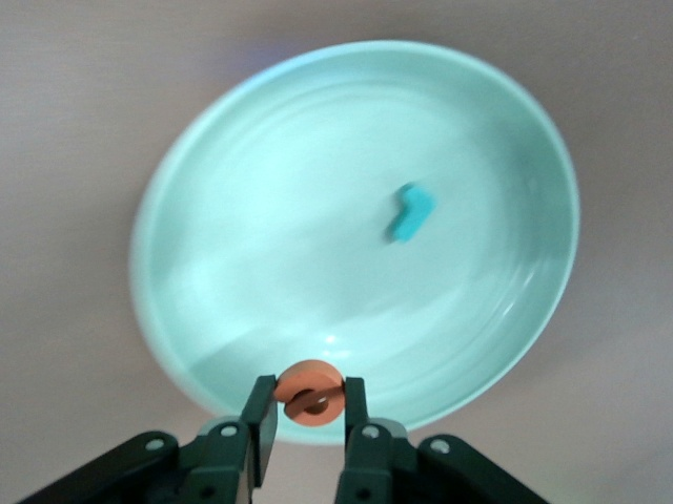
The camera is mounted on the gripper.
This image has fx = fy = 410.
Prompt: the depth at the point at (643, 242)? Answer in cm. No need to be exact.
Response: 23 centimetres.

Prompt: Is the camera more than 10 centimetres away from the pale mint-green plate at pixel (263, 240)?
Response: yes

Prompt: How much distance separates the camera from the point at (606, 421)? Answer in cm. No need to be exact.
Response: I'd estimate 30 centimetres.

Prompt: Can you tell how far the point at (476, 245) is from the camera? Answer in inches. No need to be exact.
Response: Looks like 8 inches.

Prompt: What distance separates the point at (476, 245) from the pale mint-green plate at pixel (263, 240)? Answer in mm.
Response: Looks like 106 millimetres.

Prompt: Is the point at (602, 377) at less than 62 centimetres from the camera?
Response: yes

